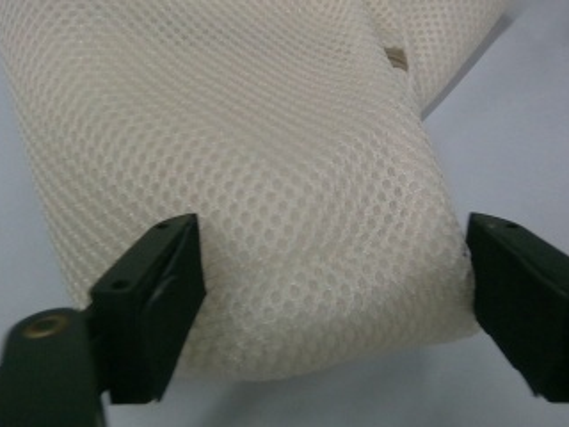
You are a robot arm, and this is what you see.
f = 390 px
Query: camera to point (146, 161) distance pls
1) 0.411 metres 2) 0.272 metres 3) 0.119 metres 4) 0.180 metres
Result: 3
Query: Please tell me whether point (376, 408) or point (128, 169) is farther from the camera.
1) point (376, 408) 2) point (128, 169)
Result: 1
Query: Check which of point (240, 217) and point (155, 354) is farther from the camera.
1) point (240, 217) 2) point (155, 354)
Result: 1
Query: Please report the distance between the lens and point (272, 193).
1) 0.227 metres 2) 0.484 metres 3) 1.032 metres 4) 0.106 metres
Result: 4
